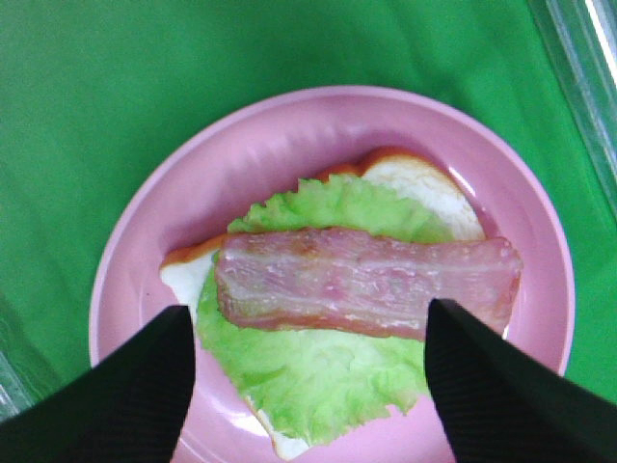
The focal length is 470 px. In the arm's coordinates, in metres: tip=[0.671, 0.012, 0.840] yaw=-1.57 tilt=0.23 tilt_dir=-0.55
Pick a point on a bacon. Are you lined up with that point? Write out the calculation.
Bacon: at (333, 279)
Where the gripper would land: (281, 257)
Gap right in the picture ≈ 0.022 m
Gap up in the picture ≈ -0.010 m
Picture right, in the arm's axes = (cos(yaw), sin(yaw)) = (cos(-1.57), sin(-1.57)) = (0.001, -1.000)
Picture up, in the arm's axes = (-sin(yaw), cos(yaw)) = (1.000, 0.001)
Move = gap right · picture right + gap up · picture up = 0.022 · (0.001, -1.000) + (-0.010) · (1.000, 0.001) = (-0.010, -0.022) m
Goal = tip + move = (0.671, 0.012) + (-0.010, -0.022) = (0.661, -0.010) m
Distance to move = √((-0.010)² + (-0.022)²) = 0.024 m
Lined up (within 0.02 m)? 0.024 ≥ 0.02, so no
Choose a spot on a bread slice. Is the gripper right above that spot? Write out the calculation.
Bread slice: at (395, 168)
Where the gripper would land: (281, 257)
Gap right in the picture ≈ 0.050 m
Gap up in the picture ≈ 0.035 m
Picture right, in the arm's axes = (cos(yaw), sin(yaw)) = (cos(-1.57), sin(-1.57)) = (0.001, -1.000)
Picture up, in the arm's axes = (-sin(yaw), cos(yaw)) = (1.000, 0.001)
Move = gap right · picture right + gap up · picture up = 0.050 · (0.001, -1.000) + 0.035 · (1.000, 0.001) = (0.035, -0.050) m
Goal = tip + move = (0.671, 0.012) + (0.035, -0.050) = (0.706, -0.038) m
Distance to move = √(0.035² + (-0.050)²) = 0.061 m
Lined up (within 0.02 m)? 0.061 ≥ 0.02, so no
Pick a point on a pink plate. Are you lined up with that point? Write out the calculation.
Pink plate: at (252, 154)
Where the gripper would land: (281, 257)
Gap right in the picture ≈ -0.011 m
Gap up in the picture ≈ 0.040 m
Picture right, in the arm's axes = (cos(yaw), sin(yaw)) = (cos(-1.57), sin(-1.57)) = (0.001, -1.000)
Picture up, in the arm's axes = (-sin(yaw), cos(yaw)) = (1.000, 0.001)
Move = gap right · picture right + gap up · picture up = -0.011 · (0.001, -1.000) + 0.040 · (1.000, 0.001) = (0.040, 0.011) m
Goal = tip + move = (0.671, 0.012) + (0.040, 0.011) = (0.711, 0.023) m
Distance to move = √(0.040² + 0.011²) = 0.041 m
Lined up (within 0.02 m)? 0.041 ≥ 0.02, so no
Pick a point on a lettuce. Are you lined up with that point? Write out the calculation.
Lettuce: at (320, 381)
Where the gripper would land: (281, 257)
Gap right in the picture ≈ 0.019 m
Gap up in the picture ≈ -0.059 m
Picture right, in the arm's axes = (cos(yaw), sin(yaw)) = (cos(-1.57), sin(-1.57)) = (0.001, -1.000)
Picture up, in the arm's axes = (-sin(yaw), cos(yaw)) = (1.000, 0.001)
Move = gap right · picture right + gap up · picture up = 0.019 · (0.001, -1.000) + (-0.059) · (1.000, 0.001) = (-0.059, -0.019) m
Goal = tip + move = (0.671, 0.012) + (-0.059, -0.019) = (0.612, -0.007) m
Distance to move = √((-0.059)² + (-0.019)²) = 0.062 m
Lined up (within 0.02 m)? 0.062 ≥ 0.02, so no
